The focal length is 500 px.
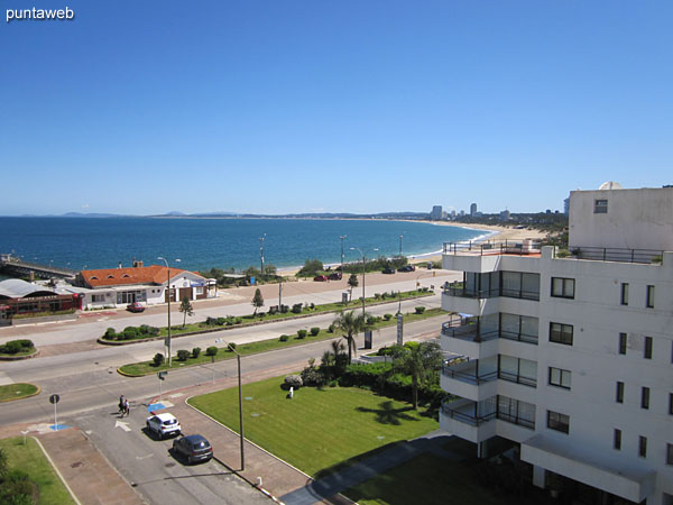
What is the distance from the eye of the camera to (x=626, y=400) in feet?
64.7

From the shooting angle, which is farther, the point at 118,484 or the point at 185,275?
the point at 185,275

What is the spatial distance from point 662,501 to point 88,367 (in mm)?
38562

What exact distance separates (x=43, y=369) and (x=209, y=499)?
2484cm

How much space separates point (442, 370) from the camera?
25766mm

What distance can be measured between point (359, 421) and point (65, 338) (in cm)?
3346

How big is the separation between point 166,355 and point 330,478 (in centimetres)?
2497

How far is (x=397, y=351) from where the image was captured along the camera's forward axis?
36625mm

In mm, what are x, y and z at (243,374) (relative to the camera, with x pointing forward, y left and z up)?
(39406, 7279, -9574)

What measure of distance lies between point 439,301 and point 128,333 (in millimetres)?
41215

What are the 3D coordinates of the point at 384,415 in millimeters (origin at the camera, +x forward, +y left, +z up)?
(30781, -2929, -10028)

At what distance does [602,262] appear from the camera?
67.1 ft

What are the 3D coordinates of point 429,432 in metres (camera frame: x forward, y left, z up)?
(28.38, -5.24, -10.20)

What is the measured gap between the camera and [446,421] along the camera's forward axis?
24578 millimetres

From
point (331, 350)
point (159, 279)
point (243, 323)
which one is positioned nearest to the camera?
point (331, 350)

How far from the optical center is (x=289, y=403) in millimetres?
32750

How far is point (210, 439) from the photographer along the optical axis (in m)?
27.6

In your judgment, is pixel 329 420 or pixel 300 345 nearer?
pixel 329 420

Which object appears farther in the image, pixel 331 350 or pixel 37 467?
pixel 331 350

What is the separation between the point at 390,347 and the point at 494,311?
54.2 ft

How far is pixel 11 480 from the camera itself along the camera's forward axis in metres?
20.7

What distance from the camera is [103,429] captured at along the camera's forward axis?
94.1ft

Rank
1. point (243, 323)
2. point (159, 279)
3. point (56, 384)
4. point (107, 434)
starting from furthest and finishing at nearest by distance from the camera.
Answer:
point (159, 279), point (243, 323), point (56, 384), point (107, 434)
